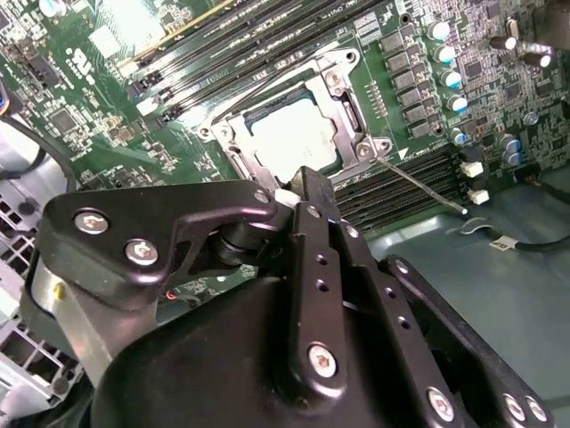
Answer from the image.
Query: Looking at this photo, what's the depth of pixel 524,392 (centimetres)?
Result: 8.7 centimetres
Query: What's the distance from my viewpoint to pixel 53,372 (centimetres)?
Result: 23.6 centimetres
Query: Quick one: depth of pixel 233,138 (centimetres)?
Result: 21.2 centimetres
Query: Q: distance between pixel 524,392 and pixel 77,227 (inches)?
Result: 4.4 inches
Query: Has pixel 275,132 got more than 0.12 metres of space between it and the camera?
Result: yes
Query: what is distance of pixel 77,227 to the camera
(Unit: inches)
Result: 2.8 inches
